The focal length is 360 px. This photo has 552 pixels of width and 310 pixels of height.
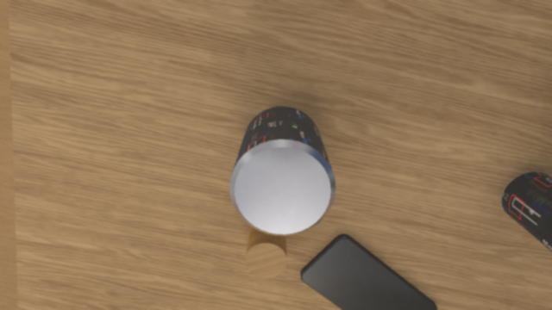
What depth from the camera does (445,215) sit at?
0.378 meters

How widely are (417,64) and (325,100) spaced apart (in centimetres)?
8.7

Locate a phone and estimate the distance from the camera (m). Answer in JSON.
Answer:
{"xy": [360, 280], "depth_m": 0.397}

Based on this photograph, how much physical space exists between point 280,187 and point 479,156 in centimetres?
22.4

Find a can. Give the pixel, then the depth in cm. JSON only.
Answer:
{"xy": [282, 174], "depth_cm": 24.5}

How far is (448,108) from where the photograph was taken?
34.0 centimetres

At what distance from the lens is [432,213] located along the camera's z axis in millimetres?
378

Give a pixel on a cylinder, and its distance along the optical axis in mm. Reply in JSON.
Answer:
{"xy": [266, 254], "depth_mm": 342}

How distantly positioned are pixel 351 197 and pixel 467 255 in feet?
0.482

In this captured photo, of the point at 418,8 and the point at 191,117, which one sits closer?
the point at 418,8

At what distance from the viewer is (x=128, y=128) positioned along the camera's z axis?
1.148ft

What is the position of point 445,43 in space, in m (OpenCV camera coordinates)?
(0.149, -0.098, 0.320)

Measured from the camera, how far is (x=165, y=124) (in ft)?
1.142

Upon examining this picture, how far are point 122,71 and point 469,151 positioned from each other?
337mm

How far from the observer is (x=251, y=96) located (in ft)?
1.108

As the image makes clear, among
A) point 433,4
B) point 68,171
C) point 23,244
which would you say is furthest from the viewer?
point 23,244

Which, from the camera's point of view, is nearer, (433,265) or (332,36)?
(332,36)

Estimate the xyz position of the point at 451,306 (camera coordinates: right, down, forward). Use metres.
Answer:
(0.202, 0.175, 0.419)

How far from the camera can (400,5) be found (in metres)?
0.309

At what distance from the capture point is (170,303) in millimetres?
422
